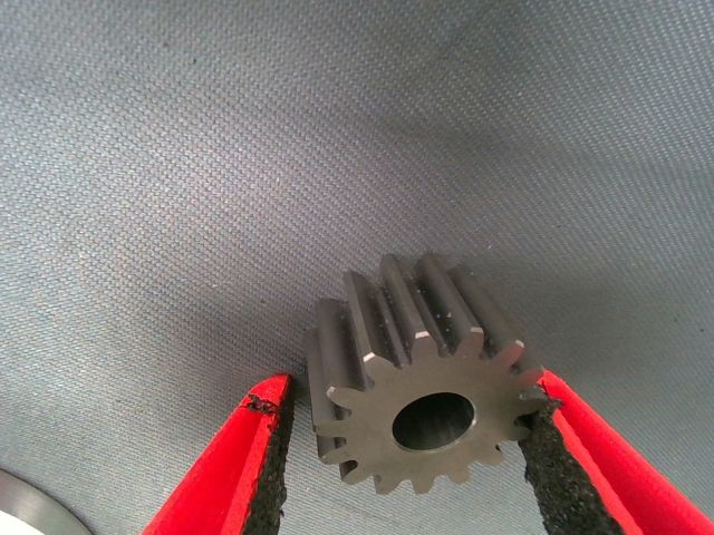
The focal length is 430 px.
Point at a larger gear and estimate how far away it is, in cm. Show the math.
Location: (437, 381)
Edge pixels: (309, 383), (522, 363)
Size in pixels = sqrt((522 - 309)**2 + (383 - 363)**2) = 214 px
Real size ~ 3.8 cm
Depth = focal length * real size / size in pixels = 430 * 3.8 / 214 = 7.6 cm
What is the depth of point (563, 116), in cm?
8.3
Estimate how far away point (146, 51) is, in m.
0.07
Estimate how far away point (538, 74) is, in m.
0.08
